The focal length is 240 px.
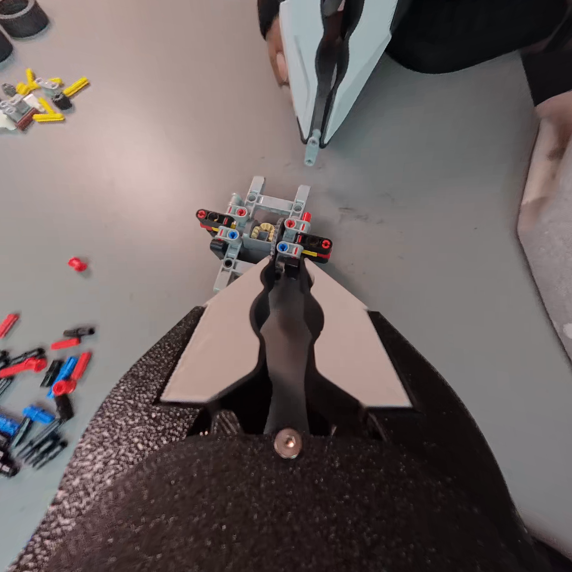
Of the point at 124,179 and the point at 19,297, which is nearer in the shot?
the point at 19,297

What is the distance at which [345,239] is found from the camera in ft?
0.572

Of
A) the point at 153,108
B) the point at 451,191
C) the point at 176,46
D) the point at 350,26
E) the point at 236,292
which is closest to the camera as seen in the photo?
the point at 236,292

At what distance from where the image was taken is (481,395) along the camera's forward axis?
5.60 inches

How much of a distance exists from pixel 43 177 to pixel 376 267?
10.51 inches

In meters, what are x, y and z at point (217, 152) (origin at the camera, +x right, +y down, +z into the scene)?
(-0.055, -0.109, 0.199)

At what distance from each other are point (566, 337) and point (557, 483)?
0.080 meters

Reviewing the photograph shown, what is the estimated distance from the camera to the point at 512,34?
0.214 metres

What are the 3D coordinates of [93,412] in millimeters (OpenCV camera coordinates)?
(-114, 75, 144)

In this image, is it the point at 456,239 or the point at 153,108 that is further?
the point at 153,108

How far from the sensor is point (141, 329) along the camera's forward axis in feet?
0.519

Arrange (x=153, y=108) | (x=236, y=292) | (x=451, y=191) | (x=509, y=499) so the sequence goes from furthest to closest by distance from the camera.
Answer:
(x=153, y=108) → (x=451, y=191) → (x=236, y=292) → (x=509, y=499)

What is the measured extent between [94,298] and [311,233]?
0.510 feet

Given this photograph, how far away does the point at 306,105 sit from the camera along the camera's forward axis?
14.6 cm

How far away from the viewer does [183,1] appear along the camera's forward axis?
258mm

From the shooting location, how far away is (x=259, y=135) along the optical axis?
0.668ft

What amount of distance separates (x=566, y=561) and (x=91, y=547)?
0.203 m

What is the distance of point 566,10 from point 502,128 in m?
0.148

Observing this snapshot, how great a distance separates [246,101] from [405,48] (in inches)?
5.88

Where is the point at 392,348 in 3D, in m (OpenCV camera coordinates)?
(0.035, 0.020, 0.079)

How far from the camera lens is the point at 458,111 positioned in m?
0.207

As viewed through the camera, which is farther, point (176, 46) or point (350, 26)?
point (176, 46)

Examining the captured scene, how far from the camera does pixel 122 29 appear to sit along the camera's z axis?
246mm
